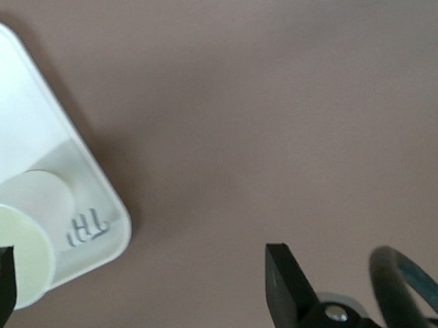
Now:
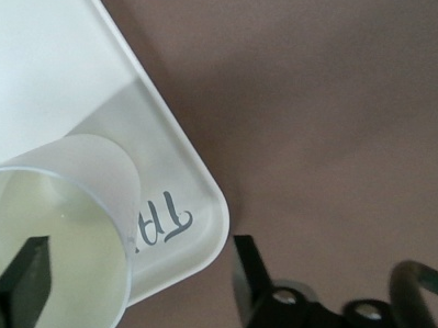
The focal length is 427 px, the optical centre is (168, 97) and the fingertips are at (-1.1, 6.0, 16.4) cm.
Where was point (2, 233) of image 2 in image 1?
out of view
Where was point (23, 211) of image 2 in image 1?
out of view
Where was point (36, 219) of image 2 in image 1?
[3, 229]
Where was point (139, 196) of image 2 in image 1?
[73, 211]
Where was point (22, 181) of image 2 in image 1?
out of view
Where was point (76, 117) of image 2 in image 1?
[32, 159]
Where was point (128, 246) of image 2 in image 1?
[54, 246]
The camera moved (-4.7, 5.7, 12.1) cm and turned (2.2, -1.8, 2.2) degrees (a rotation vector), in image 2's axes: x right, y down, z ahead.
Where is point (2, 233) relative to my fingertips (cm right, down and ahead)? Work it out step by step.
In image 1: out of view, so can't triangulate
Depth by eye: about 19.3 cm
Right of the camera = (x - centre x) * depth / focal length = (2 - 168) * 19.3 / 427 = -7.5 cm
Down from the camera = (y - centre y) * depth / focal length = (233 - 97) * 19.3 / 427 = 6.1 cm
From the fingertips = (right, down, depth) - fingertips = (-7.5, 6.1, 19.3) - (-1.1, 6.0, 16.4) = (-6.4, 0.1, 2.9) cm
If I closed now, would that point be between the fingertips? no
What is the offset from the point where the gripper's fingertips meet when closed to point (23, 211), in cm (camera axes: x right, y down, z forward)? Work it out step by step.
In image 1: out of view, so can't triangulate
Depth by eye: about 21.5 cm
Right of the camera = (x - centre x) * depth / focal length = (23 - 168) * 21.5 / 427 = -7.3 cm
Down from the camera = (y - centre y) * depth / focal length = (211 - 97) * 21.5 / 427 = 5.7 cm
From the fingertips = (right, down, depth) - fingertips = (-7.3, 5.7, 21.5) - (-1.1, 6.0, 16.4) = (-6.2, -0.3, 5.1) cm
If I closed now, would that point be between the fingertips? no
